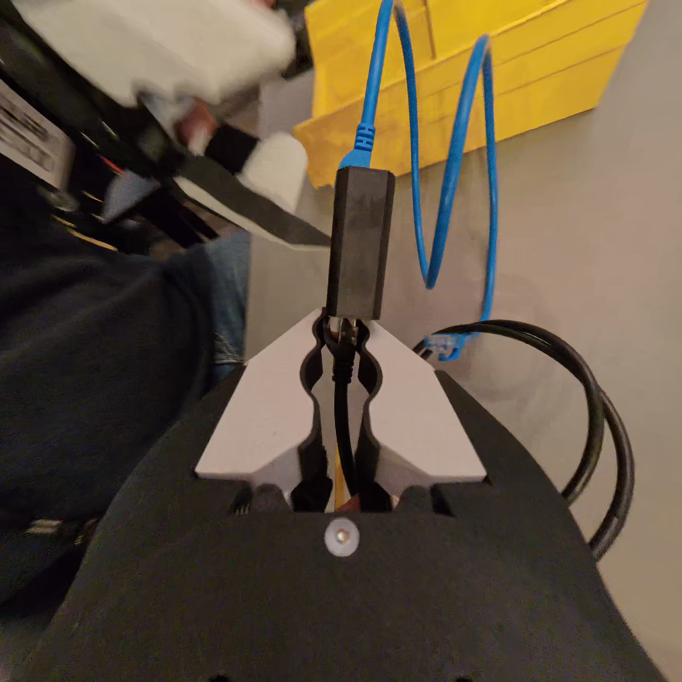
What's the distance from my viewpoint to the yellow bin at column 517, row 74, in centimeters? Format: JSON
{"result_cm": 24}

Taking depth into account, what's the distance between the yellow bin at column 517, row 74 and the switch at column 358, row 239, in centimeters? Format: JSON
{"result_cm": 27}

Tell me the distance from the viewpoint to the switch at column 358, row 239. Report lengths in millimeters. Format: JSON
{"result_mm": 99}

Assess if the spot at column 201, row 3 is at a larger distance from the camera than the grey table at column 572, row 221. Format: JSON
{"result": false}

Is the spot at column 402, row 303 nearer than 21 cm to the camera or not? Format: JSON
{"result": false}

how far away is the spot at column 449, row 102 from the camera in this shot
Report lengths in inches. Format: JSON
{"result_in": 10}

